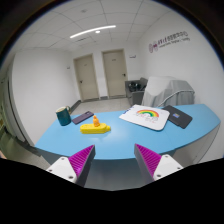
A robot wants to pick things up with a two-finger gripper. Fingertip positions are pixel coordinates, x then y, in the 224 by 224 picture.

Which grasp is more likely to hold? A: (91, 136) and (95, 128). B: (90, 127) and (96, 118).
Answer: B

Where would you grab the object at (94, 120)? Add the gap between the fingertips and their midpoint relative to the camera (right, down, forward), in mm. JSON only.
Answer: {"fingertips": [[91, 120], [102, 121]], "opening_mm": 64, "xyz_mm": [-83, 50, 460]}

